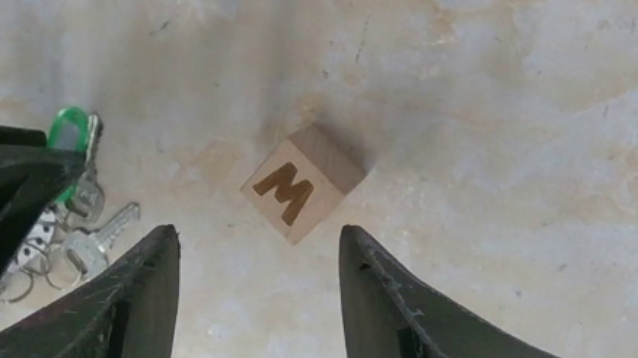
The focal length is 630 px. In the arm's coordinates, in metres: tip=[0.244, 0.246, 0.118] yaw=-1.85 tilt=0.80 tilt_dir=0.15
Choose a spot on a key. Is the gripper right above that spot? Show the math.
Key: pixel (88, 246)
Where the gripper would land: (368, 166)
Offset right in the picture ≈ -0.138 m
Offset up in the picture ≈ -0.051 m
Picture right, in the arm's axes = (cos(yaw), sin(yaw)) = (cos(-1.85), sin(-1.85)) = (-0.276, -0.961)
Picture up, in the arm's axes = (-sin(yaw), cos(yaw)) = (0.961, -0.276)
Move = offset right * picture right + offset up * picture up = -0.138 * (-0.276, -0.961) + (-0.051) * (0.961, -0.276) = (-0.011, 0.147) m
New position = tip + move = (0.244, 0.246) + (-0.011, 0.147) = (0.233, 0.393) m
Length of the move = sqrt((-0.011)^2 + 0.147^2) = 0.147 m
Lined up (within 0.02 m)? 0.147 >= 0.02, so no
